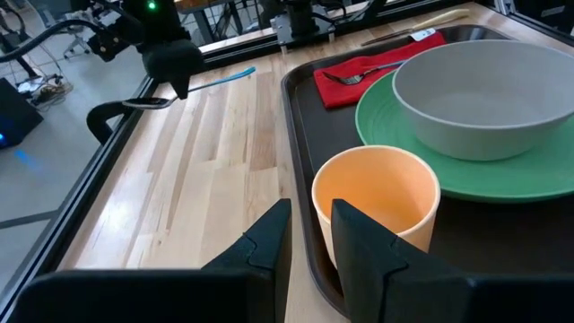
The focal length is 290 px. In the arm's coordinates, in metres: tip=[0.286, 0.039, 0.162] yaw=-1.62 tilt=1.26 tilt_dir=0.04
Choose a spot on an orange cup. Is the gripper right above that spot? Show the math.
Orange cup: at (378, 176)
Spot straight below the gripper: below the image
Gap right in the image ≈ 0.040 m
Gap up in the image ≈ 0.113 m
Image right, in the arm's axes = (cos(yaw), sin(yaw)) = (cos(-1.62), sin(-1.62)) = (-0.049, -0.999)
Image up, in the arm's axes = (-sin(yaw), cos(yaw)) = (0.999, -0.049)
Move = gap right × image right + gap up × image up = 0.040 × (-0.049, -0.999) + 0.113 × (0.999, -0.049) = (0.111, -0.045) m
New position = tip + move = (0.286, 0.039) + (0.111, -0.045) = (0.397, -0.006) m
Distance to move = √(0.111² + (-0.045)²) = 0.120 m
Lined up (within 0.02 m)? 0.120 ≥ 0.02, so no
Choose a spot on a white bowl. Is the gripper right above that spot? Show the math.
White bowl: at (482, 90)
Spot straight below the gripper: below the image
Gap right in the image ≈ 0.204 m
Gap up in the image ≈ 0.267 m
Image right, in the arm's axes = (cos(yaw), sin(yaw)) = (cos(-1.62), sin(-1.62)) = (-0.049, -0.999)
Image up, in the arm's axes = (-sin(yaw), cos(yaw)) = (0.999, -0.049)
Move = gap right × image right + gap up × image up = 0.204 × (-0.049, -0.999) + 0.267 × (0.999, -0.049) = (0.257, -0.217) m
New position = tip + move = (0.286, 0.039) + (0.257, -0.217) = (0.543, -0.178) m
Distance to move = √(0.257² + (-0.217)²) = 0.336 m
Lined up (within 0.02 m)? 0.336 ≥ 0.02, so no
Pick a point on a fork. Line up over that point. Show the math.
Fork: at (347, 81)
Spot straight below the gripper: below the image
Gap right in the image ≈ 0.052 m
Gap up in the image ≈ 0.385 m
Image right, in the arm's axes = (cos(yaw), sin(yaw)) = (cos(-1.62), sin(-1.62)) = (-0.049, -0.999)
Image up, in the arm's axes = (-sin(yaw), cos(yaw)) = (0.999, -0.049)
Move = gap right × image right + gap up × image up = 0.052 × (-0.049, -0.999) + 0.385 × (0.999, -0.049) = (0.382, -0.071) m
New position = tip + move = (0.286, 0.039) + (0.382, -0.071) = (0.668, -0.032) m
Distance to move = √(0.382² + (-0.071)²) = 0.389 m
Lined up before the move (within 0.02 m)? 0.389 ≥ 0.02, so no
